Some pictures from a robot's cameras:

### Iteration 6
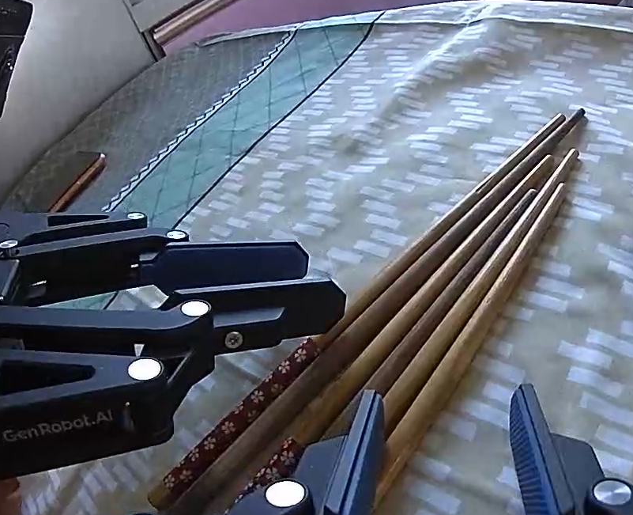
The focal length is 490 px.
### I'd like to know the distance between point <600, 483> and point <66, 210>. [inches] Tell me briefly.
approx 15.7 inches

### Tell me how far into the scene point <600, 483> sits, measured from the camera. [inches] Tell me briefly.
Roughly 2.7 inches.

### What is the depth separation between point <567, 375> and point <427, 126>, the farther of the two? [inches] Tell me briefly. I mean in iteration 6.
Something like 4.4 inches.


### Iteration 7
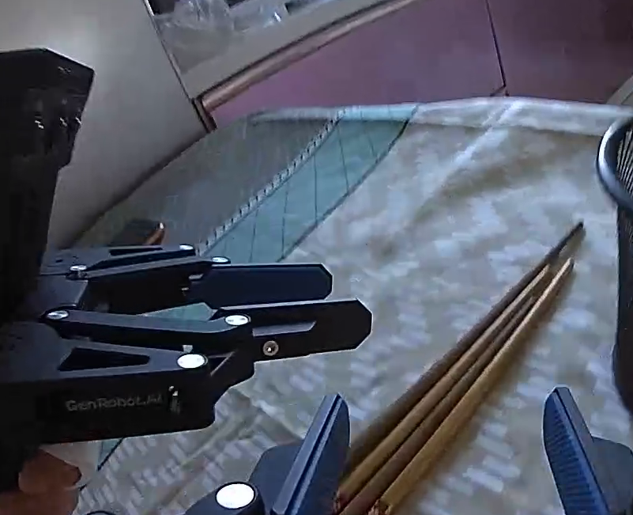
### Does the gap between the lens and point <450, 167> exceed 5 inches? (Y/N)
Y.

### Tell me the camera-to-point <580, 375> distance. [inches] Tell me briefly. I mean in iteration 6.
The depth is 4.6 inches.

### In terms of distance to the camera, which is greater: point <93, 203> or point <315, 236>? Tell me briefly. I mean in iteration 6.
I'd go with point <93, 203>.

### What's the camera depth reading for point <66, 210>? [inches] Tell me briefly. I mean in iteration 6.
The depth is 14.2 inches.

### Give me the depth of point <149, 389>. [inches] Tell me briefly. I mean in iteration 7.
Its depth is about 4.6 inches.

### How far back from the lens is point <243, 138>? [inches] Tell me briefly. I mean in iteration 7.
Around 21.1 inches.

